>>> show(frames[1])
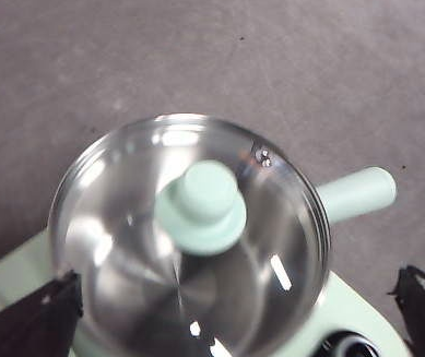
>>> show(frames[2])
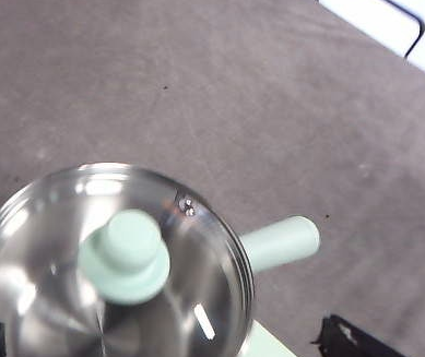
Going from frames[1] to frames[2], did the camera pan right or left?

right

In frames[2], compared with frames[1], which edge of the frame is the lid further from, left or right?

right

